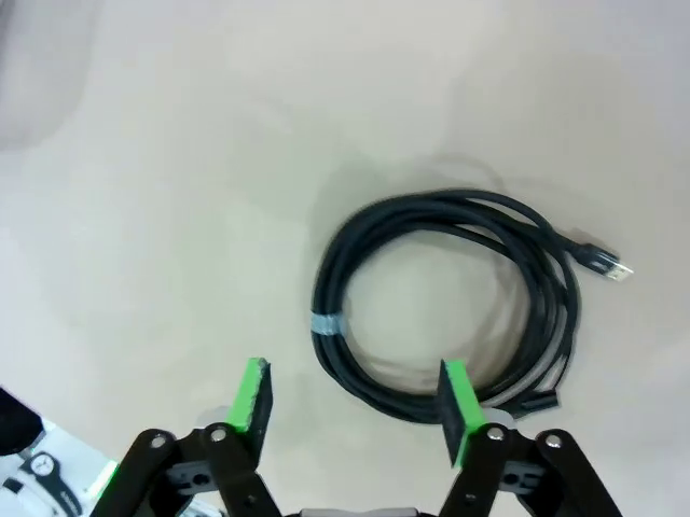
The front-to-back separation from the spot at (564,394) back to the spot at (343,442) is 40 mm.
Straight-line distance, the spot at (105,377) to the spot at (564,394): 349 mm.
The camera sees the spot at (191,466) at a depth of 93 mm.
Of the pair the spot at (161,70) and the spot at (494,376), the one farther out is the spot at (494,376).
